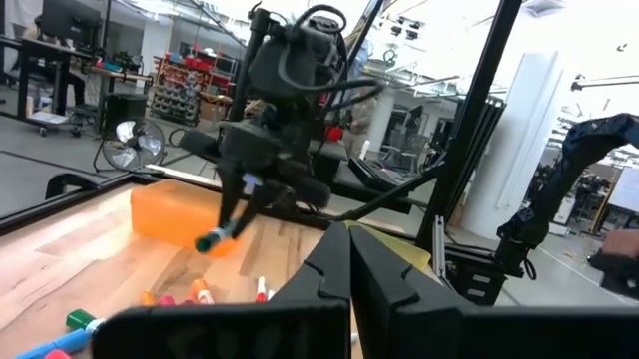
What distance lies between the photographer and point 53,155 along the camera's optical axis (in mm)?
2801

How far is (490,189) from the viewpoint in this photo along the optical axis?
12.147 ft

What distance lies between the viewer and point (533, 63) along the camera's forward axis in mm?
3428

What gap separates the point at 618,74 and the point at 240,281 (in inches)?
187.05

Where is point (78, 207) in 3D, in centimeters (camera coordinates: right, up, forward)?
(-41.9, -4.3, 55.0)

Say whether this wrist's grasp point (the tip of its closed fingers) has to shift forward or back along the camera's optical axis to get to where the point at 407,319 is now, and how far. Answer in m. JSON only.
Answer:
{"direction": "back", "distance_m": 0.055}

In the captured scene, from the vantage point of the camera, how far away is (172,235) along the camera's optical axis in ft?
1.70

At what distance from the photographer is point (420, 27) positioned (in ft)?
14.58

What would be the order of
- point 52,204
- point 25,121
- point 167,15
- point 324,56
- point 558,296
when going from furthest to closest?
point 167,15 → point 25,121 → point 558,296 → point 52,204 → point 324,56

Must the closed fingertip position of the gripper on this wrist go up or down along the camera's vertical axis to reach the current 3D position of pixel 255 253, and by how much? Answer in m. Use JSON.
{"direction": "down", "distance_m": 0.103}

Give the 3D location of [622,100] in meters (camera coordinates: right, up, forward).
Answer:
(3.500, 0.963, 3.731)

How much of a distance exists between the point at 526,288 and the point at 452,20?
3.59m

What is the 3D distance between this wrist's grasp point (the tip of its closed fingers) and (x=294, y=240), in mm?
539

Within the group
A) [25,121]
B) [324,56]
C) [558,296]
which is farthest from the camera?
[25,121]

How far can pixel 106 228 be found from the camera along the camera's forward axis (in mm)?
510

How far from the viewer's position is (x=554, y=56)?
131.10 inches

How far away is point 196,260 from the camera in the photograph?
0.49 m

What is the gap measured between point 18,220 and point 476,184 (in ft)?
13.09

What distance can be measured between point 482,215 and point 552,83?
1589mm

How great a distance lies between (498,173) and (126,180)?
3.83 metres

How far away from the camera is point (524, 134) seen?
11.533 ft

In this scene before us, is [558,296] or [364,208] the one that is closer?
[364,208]

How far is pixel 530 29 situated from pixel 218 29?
3.84 m

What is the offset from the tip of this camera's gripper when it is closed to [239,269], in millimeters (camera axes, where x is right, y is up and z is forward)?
(-138, -115, 388)

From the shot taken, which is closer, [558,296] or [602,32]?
[558,296]

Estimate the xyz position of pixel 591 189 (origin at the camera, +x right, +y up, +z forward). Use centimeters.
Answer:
(332.0, -8.9, 394.2)

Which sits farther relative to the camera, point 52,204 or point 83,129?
point 83,129
